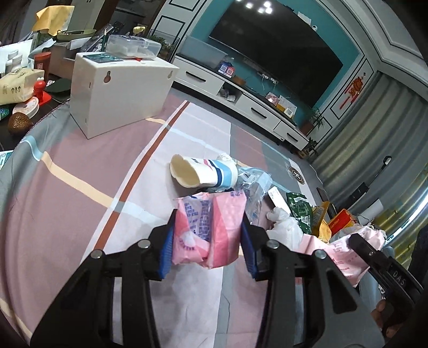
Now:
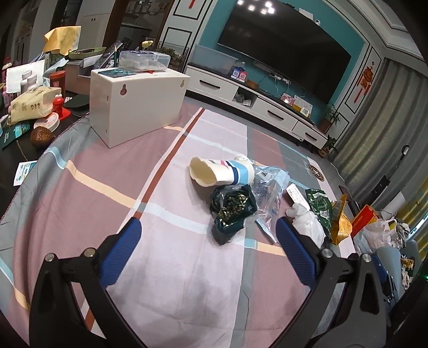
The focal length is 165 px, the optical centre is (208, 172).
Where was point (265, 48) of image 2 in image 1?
[257, 46]
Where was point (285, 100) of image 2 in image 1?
[270, 99]
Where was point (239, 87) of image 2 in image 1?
[225, 82]
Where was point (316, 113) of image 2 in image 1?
[299, 115]
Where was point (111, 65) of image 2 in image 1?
[99, 50]
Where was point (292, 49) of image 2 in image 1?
[284, 50]
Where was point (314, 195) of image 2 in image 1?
[295, 200]
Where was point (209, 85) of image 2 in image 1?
[195, 77]
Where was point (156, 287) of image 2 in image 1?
hidden
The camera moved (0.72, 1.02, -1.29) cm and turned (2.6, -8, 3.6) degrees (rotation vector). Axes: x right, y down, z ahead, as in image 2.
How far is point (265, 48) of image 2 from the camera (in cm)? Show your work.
Match in image 1: (257, 46)
Lens distortion: too large to triangulate
Depth ~ 145.3 cm
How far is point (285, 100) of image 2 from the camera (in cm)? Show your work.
Match in image 1: (270, 99)
Lens distortion: too large to triangulate
Depth ~ 185.1 cm
